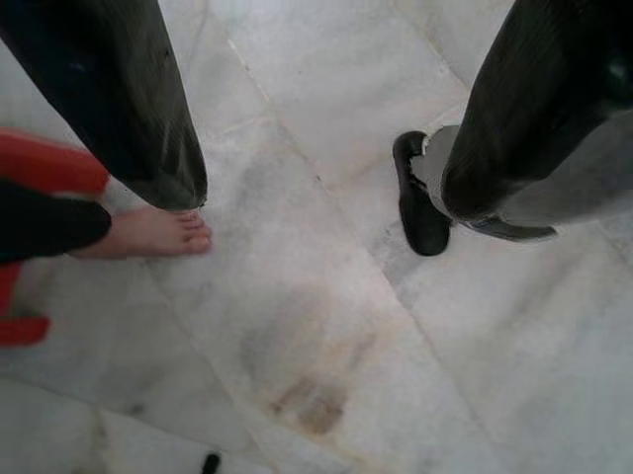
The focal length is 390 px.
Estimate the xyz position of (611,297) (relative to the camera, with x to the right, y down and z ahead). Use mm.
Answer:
(453, 89, 600)

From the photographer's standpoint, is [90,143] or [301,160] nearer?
[90,143]

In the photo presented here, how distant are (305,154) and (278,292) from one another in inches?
8.65

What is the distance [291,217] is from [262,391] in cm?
27.5

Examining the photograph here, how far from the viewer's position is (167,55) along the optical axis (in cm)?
7.2

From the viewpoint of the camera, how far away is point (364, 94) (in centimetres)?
61.8

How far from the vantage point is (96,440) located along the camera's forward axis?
634mm

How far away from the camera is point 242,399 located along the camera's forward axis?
615 mm

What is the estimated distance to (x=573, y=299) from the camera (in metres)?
0.601

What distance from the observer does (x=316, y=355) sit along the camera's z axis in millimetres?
613

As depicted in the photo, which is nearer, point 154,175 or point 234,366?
point 154,175

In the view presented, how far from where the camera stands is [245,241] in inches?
24.50

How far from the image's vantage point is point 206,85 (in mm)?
625

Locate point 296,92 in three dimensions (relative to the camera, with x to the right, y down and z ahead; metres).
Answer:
(-0.031, -0.232, 0.622)

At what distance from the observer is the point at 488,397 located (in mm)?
601

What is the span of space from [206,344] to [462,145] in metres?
0.600

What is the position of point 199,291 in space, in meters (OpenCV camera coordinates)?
(-0.184, 0.082, 0.625)

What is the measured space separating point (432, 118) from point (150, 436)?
0.668 metres

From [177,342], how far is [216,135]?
1.088 feet

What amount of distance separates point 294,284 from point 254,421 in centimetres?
22.1
